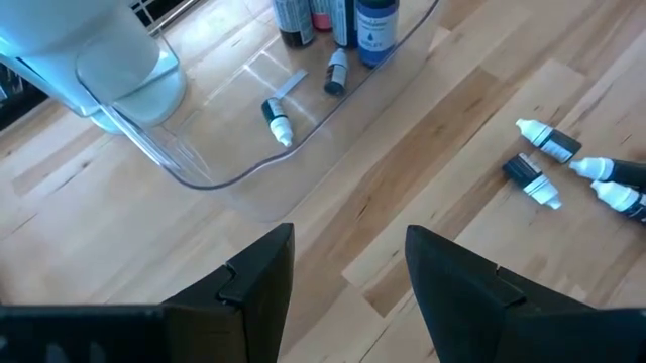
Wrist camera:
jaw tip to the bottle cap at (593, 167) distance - 25 cm.
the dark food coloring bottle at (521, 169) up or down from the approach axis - Down.
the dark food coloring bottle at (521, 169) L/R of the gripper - Right.
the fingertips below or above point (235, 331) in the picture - Above.
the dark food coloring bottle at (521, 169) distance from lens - 26 cm.
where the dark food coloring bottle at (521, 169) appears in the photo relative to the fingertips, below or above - Above.
